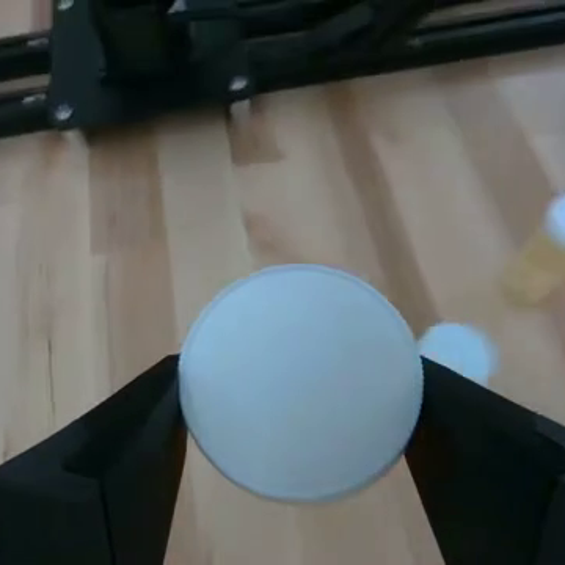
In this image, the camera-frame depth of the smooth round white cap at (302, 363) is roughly 9 cm.
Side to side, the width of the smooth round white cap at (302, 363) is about 4 cm.
